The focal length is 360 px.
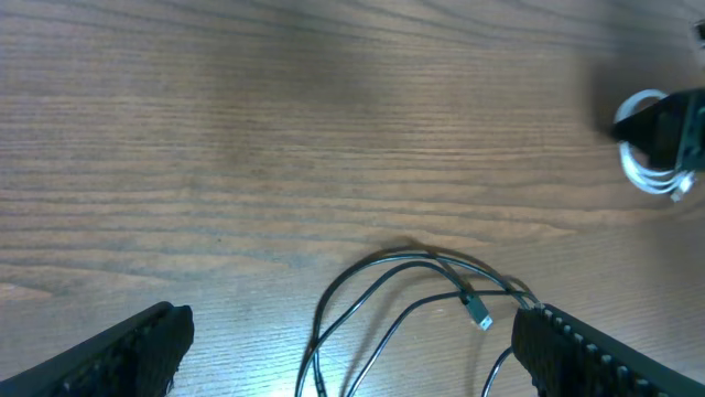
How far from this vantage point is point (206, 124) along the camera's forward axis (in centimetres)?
27.9

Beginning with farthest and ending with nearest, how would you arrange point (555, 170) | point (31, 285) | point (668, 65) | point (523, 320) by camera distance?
point (668, 65) → point (555, 170) → point (31, 285) → point (523, 320)

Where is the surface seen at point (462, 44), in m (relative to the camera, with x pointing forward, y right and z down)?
(0.342, 0.103, -0.148)

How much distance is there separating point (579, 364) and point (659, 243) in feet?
1.412

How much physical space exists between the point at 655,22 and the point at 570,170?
222mm

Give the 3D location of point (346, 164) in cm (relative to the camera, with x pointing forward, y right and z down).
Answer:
(30.5, -0.7, -2.9)

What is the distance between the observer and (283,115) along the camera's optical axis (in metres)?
0.294

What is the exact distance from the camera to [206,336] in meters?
0.268

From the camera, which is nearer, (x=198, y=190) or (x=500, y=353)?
(x=198, y=190)

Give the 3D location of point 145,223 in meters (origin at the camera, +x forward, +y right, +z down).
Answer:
(0.263, -0.155, 0.018)

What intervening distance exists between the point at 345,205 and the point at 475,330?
0.165m

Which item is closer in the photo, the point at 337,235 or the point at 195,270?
the point at 195,270

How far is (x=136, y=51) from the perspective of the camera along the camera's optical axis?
269 mm

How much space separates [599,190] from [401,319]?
0.253 meters

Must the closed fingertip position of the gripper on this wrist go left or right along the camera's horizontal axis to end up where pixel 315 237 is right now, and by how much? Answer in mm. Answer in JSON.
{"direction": "left", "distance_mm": 31}

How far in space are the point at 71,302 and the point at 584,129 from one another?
0.480 meters

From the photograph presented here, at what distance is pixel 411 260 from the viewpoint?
314mm

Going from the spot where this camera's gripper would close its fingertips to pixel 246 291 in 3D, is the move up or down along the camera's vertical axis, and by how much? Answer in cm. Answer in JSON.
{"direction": "down", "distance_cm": 3.8}

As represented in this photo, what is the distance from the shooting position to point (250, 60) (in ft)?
0.953

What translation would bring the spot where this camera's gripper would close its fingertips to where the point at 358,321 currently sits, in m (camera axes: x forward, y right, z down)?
(0.203, 0.004, 0.068)

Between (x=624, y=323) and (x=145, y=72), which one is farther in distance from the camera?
(x=624, y=323)

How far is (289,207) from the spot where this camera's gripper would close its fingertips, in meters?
0.204

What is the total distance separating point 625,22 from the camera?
1.305ft

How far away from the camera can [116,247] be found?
25.7cm

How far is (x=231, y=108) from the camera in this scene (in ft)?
0.933

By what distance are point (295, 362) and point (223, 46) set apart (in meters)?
0.259

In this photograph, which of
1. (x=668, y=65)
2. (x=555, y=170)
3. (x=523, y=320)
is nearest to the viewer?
(x=523, y=320)
